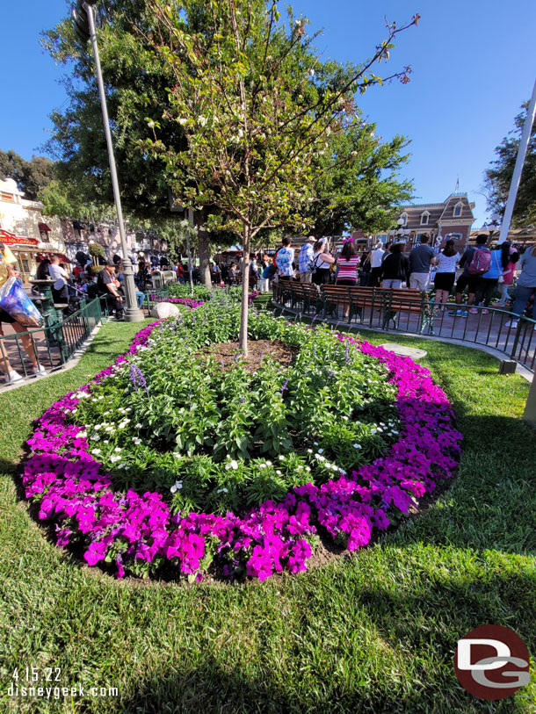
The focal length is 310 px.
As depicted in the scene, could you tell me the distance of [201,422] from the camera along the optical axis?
266 centimetres

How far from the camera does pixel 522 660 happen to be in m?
1.39

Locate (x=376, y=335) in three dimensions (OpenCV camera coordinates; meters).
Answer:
(2.42, -0.49, 6.96)

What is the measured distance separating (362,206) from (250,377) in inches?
654

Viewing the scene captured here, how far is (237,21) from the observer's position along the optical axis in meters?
3.73

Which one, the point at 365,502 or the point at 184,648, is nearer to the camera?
the point at 184,648

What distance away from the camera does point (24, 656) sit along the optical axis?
1.49 metres

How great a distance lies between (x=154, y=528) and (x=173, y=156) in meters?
3.89

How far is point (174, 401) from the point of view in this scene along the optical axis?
10.1ft

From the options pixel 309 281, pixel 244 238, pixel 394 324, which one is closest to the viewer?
pixel 244 238

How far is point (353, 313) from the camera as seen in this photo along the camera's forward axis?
8.19m

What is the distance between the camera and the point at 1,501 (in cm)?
247

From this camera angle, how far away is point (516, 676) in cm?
135

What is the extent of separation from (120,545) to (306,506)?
1.19m

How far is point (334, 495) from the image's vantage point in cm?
222

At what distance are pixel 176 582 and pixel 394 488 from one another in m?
1.56

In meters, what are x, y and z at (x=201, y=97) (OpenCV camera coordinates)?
(-0.74, -2.91, 3.51)

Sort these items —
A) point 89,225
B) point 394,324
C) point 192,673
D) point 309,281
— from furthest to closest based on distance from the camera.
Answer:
1. point 89,225
2. point 309,281
3. point 394,324
4. point 192,673

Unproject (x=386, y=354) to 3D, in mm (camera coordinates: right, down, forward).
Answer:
(1839, -41, 4859)

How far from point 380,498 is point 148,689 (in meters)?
1.67

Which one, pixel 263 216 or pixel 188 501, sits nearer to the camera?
pixel 188 501

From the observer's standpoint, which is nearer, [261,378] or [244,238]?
[261,378]

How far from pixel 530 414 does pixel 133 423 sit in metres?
4.04
